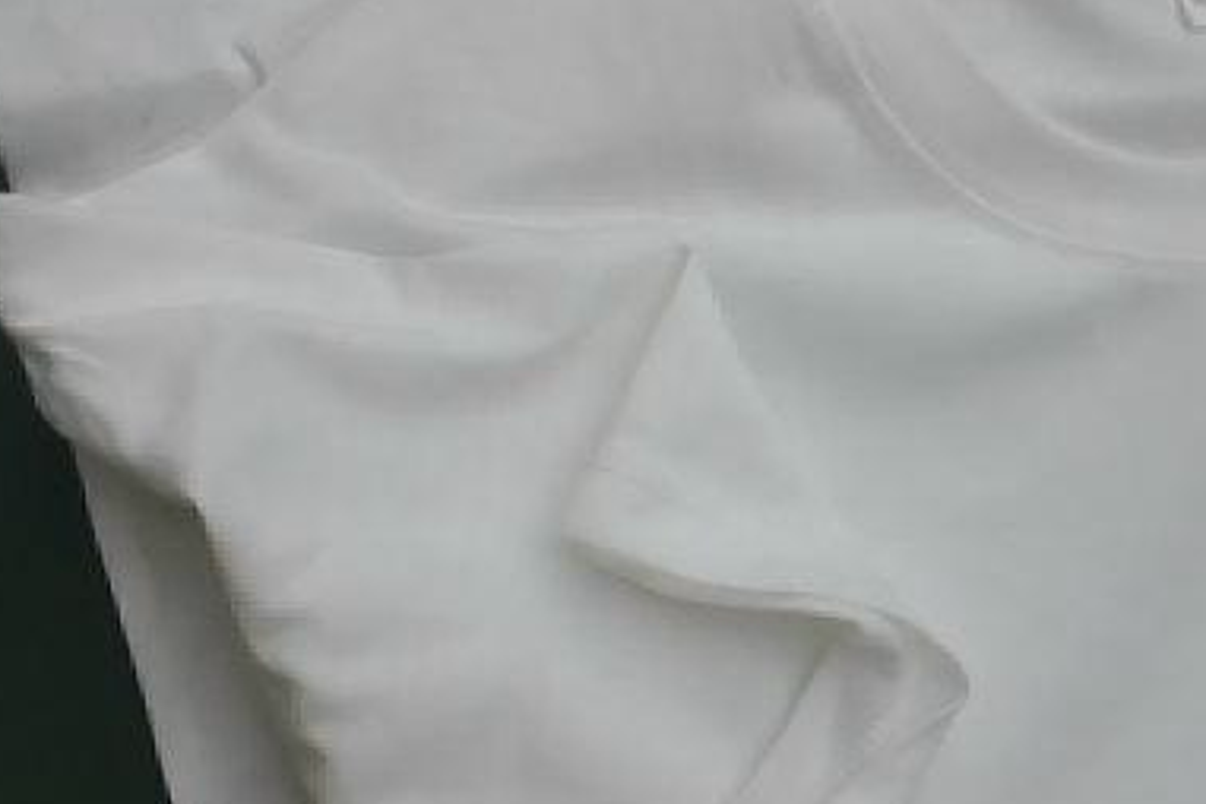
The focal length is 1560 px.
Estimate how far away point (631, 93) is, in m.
0.32
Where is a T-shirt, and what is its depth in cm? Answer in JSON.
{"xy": [840, 403], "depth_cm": 31.0}
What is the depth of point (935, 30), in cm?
32.1
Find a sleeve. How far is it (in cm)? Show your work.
Location: (615, 710)
Opposite edges: (316, 799), (849, 535)
Apparent span = sqrt((849 - 316)**2 + (799 - 535)**2) = 595 px
Real span ~ 11.2 cm
Depth = focal length * real span / apparent span = 1560 * 11.2 / 595 = 29.4 cm
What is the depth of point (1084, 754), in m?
0.30
